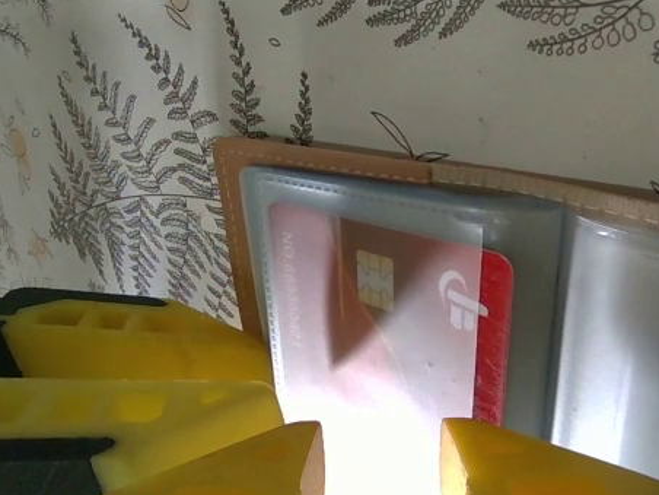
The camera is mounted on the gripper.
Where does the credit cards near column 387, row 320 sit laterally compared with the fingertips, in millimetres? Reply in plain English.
Should be 1 mm to the right.

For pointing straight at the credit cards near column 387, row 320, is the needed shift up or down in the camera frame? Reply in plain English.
I'd say up.

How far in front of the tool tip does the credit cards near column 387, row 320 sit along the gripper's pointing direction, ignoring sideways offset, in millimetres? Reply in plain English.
20 mm or so.

